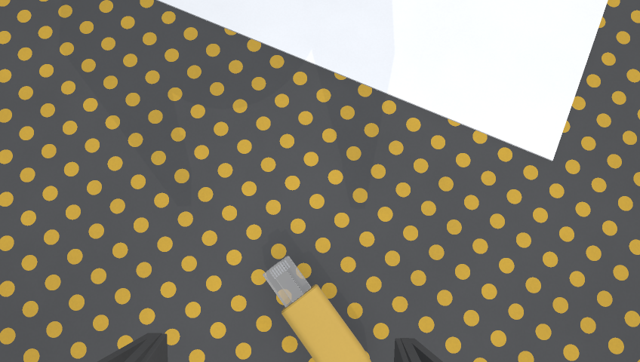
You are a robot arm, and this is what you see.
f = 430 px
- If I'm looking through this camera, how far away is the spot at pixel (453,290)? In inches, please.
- approximately 6.6 in
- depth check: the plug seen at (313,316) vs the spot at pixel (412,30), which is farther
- the spot at pixel (412,30)
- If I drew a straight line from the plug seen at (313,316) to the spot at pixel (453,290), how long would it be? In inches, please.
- approximately 2.3 in
